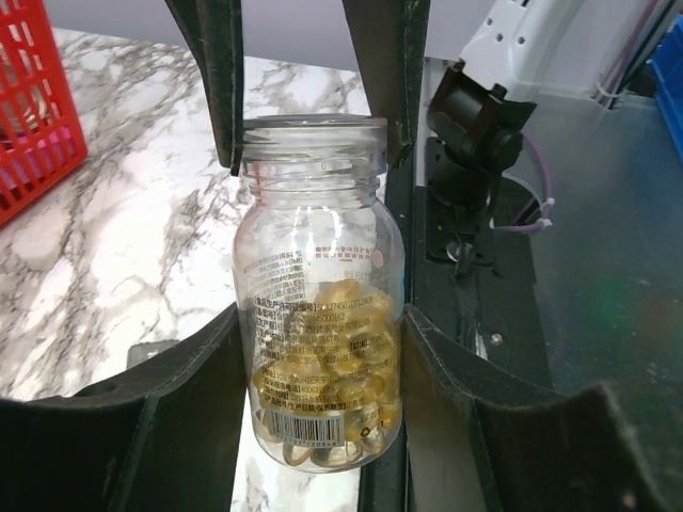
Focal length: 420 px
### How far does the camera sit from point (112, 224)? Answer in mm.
422 millimetres, roughly.

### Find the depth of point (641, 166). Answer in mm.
Somewhere near 560 millimetres.

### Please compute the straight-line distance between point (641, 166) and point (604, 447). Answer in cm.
Somewhere around 66.4 centimetres.

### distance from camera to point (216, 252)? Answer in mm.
About 413 millimetres from the camera.

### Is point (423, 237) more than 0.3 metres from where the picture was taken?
Yes.

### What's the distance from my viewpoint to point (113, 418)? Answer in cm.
Point (113, 418) sits about 6.0 centimetres away.

